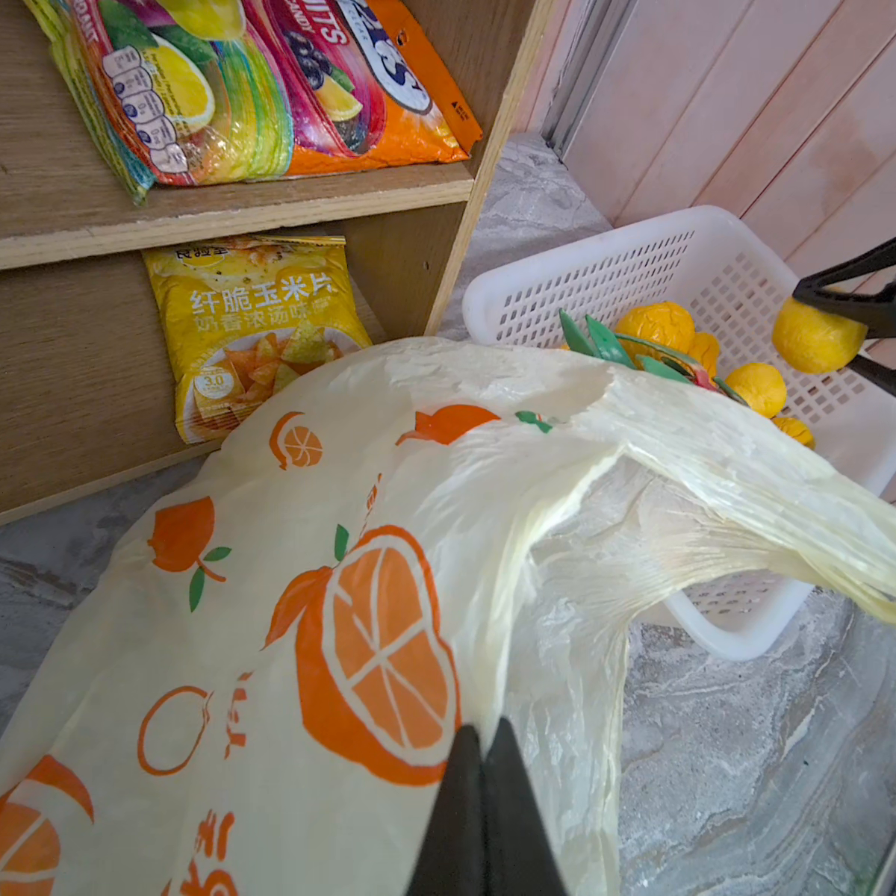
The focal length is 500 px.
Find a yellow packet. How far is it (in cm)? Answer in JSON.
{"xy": [254, 296], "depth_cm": 33.3}
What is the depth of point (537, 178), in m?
0.594
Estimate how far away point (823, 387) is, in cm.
46.9
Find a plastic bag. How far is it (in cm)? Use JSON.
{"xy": [220, 91], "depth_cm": 17.8}
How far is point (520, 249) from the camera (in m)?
0.524
